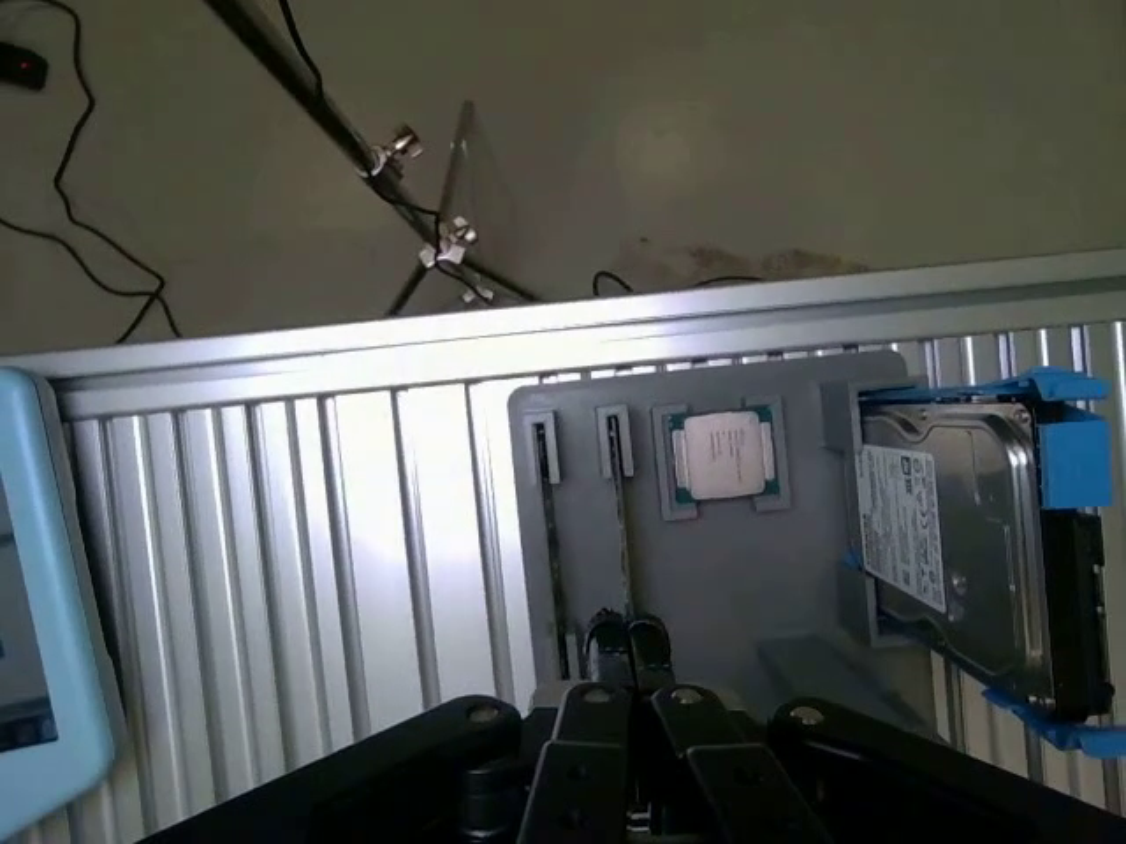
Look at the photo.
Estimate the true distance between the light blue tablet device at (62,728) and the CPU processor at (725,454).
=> Close to 0.346 m.
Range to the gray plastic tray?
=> I'd say 0.357 m.
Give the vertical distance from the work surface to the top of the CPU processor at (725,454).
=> Its top is 0.022 m up.
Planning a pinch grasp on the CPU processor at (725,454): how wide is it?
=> 0.050 m, roughly.
